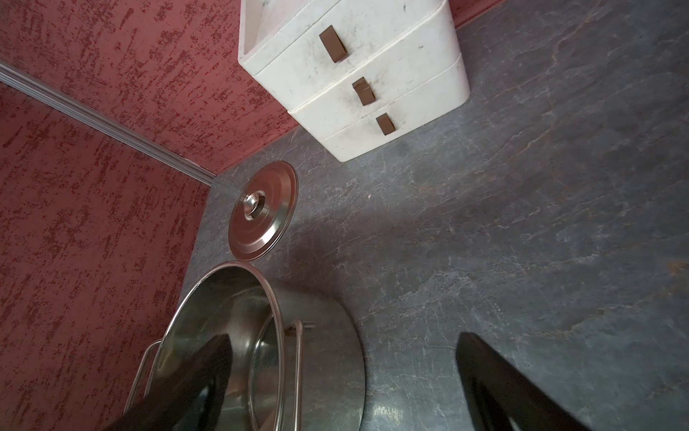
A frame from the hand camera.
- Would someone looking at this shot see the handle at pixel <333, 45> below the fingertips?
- No.
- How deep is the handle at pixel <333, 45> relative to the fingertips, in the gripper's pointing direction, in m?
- I'd say 0.306 meters.
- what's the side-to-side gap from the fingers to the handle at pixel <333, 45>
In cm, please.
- About 1.2 centimeters left, I think.
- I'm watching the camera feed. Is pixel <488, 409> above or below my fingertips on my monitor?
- In the image, pixel <488, 409> is below the fingertips.
